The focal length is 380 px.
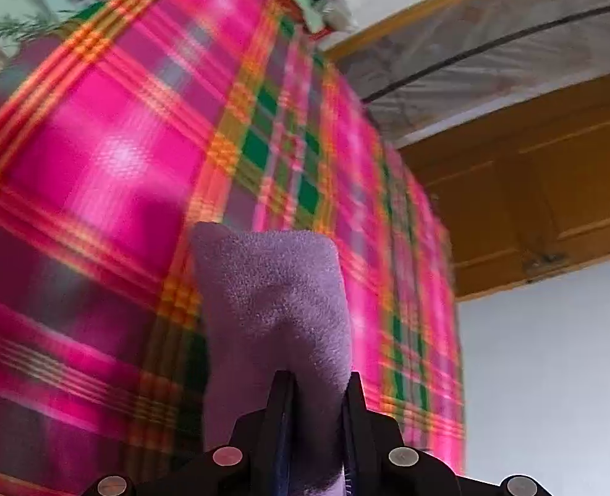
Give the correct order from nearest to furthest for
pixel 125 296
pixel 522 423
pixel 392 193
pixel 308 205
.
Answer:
pixel 125 296
pixel 308 205
pixel 392 193
pixel 522 423

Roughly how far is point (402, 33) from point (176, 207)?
1.67m

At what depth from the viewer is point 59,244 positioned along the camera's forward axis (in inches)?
6.88

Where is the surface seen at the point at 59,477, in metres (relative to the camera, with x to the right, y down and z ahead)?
(-0.122, 0.106, 0.131)

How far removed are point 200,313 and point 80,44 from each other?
0.702 feet

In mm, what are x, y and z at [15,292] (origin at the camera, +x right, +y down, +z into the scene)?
(-143, 18, 148)

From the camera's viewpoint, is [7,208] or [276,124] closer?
[7,208]

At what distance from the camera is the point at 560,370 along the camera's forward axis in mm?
1183

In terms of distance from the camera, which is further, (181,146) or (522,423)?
(522,423)

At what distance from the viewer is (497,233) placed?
54.94 inches

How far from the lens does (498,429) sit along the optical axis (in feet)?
4.04

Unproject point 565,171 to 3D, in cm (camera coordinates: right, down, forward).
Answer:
(109.3, -35.5, 132.6)

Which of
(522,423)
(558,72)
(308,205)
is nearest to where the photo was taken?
(308,205)

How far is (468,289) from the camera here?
1352mm

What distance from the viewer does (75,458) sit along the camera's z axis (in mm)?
142

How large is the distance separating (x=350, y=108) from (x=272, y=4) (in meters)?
0.21

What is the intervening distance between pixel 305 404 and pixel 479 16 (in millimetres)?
1861

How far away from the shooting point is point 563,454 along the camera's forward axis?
1016 millimetres

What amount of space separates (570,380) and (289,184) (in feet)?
4.57

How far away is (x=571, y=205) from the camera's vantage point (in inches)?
48.32

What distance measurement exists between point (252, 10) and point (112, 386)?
1.522ft

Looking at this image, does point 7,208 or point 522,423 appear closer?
point 7,208

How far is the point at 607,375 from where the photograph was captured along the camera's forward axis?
104.2 centimetres
